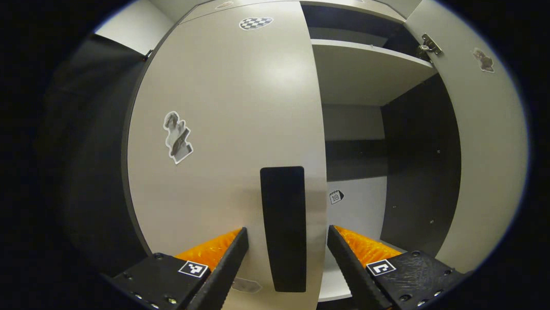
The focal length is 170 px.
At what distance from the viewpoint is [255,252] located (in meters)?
0.139

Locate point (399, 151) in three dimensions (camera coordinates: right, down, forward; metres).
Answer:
(0.273, -0.010, 0.287)

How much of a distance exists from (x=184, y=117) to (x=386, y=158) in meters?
0.415

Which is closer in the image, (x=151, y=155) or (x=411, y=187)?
(x=151, y=155)

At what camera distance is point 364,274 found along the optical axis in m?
0.054

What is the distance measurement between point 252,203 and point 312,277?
0.387 ft

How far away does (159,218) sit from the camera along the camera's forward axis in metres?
0.152

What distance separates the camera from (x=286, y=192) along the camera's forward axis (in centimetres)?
11.1

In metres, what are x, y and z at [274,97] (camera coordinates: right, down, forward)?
(-0.002, -0.064, 0.152)

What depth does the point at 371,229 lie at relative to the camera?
324 millimetres

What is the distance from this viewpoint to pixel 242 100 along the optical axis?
15.4 centimetres

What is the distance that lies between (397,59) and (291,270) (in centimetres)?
30.2

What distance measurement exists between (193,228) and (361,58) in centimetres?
30.8

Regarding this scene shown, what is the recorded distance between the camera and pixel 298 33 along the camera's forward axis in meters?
0.159

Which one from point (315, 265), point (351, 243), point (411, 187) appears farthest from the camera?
point (411, 187)

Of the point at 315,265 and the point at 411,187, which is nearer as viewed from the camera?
the point at 315,265

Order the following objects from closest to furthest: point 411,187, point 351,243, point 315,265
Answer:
point 351,243 → point 315,265 → point 411,187

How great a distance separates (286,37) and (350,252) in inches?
10.26

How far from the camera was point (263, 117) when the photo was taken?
0.494 ft

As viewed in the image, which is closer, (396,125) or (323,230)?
(323,230)

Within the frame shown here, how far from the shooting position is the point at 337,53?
15.7 centimetres

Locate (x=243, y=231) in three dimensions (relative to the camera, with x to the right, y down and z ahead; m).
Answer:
(-0.030, 0.079, 0.133)

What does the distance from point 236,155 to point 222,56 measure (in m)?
0.143
